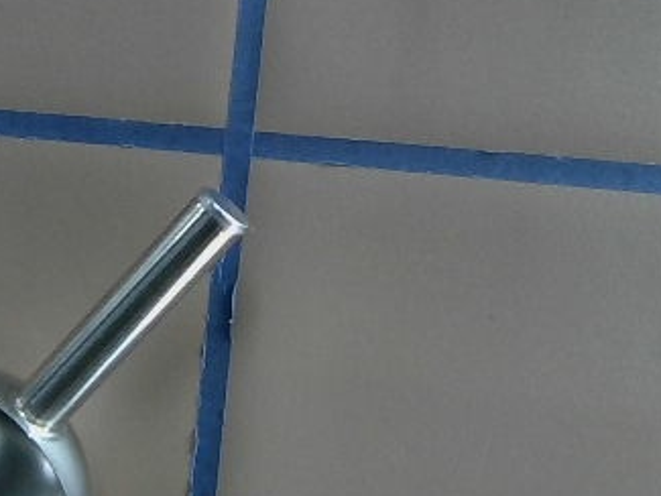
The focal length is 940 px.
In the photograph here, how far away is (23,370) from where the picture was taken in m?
0.347

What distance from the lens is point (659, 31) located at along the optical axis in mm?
336

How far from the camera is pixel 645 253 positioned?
0.340 metres

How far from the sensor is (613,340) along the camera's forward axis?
34.2 cm

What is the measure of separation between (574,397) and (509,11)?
0.139m

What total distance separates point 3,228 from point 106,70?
7.1 cm

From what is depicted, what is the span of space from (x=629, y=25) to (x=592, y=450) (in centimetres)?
15.0

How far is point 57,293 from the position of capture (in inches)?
13.60

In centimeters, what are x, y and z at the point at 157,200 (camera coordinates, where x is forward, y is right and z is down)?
(34.3, -6.4, -1.8)

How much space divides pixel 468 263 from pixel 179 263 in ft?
0.359

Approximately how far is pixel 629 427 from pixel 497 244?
0.078 m

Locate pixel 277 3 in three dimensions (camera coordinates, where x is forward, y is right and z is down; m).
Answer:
(0.338, -0.019, -0.089)

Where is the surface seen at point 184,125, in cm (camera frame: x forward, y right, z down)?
(34.1, -5.4, -4.5)

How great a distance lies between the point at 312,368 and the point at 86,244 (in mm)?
95

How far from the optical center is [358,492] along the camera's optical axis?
346mm

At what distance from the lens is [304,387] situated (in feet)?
1.132

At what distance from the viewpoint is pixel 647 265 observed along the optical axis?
0.340 meters

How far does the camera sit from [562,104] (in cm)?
33.8
